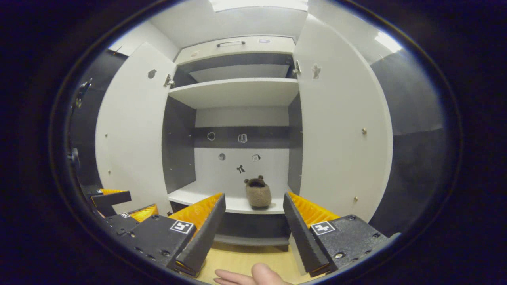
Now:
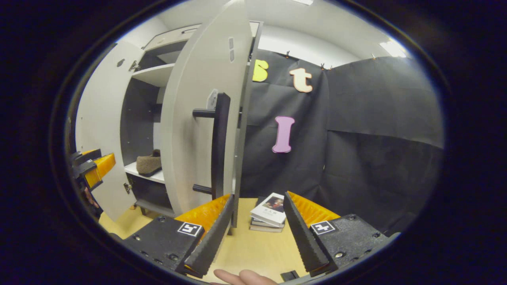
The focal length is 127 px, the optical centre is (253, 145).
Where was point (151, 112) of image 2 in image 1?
[191, 136]
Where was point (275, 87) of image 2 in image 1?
hidden
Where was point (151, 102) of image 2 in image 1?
[190, 125]
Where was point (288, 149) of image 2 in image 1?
hidden
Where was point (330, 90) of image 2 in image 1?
hidden
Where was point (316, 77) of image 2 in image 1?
hidden
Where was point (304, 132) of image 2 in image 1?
hidden
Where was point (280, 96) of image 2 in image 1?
hidden
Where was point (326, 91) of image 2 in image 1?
hidden
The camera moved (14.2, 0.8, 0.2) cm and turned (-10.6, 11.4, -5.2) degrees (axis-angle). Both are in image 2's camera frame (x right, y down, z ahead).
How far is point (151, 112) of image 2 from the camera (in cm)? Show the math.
Match in image 1: (191, 136)
Lens distortion: too large to triangulate
Depth ~ 51.4 cm
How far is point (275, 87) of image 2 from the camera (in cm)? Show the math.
Match in image 1: hidden, so can't triangulate
Depth ~ 100.5 cm
